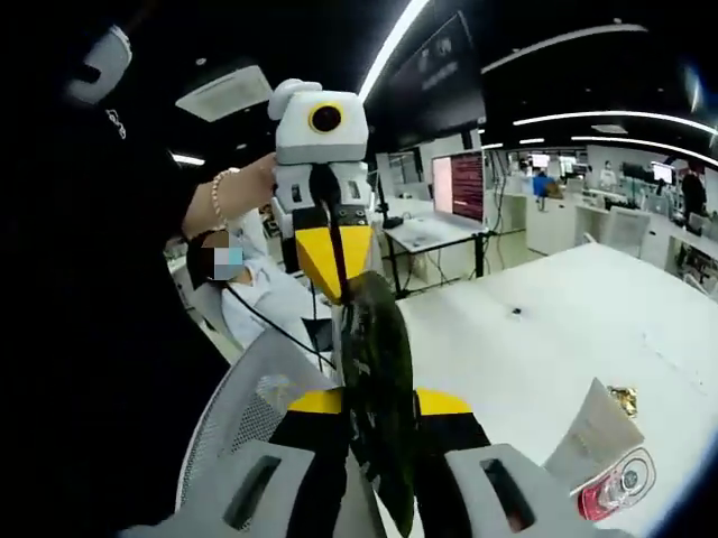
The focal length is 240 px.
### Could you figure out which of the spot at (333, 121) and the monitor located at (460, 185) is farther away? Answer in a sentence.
Between the spot at (333, 121) and the monitor located at (460, 185), the one lying at greater depth is the monitor located at (460, 185).

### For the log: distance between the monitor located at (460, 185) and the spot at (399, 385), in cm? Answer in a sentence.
A string stretched from the monitor located at (460, 185) to the spot at (399, 385) would measure 78.0 centimetres.

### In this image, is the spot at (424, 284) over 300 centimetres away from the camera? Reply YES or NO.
NO

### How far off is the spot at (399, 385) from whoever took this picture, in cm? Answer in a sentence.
The depth of the spot at (399, 385) is 7.4 centimetres.

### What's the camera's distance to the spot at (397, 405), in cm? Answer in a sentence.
The range from the camera to the spot at (397, 405) is 7.2 centimetres.

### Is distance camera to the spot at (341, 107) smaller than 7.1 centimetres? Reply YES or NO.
NO

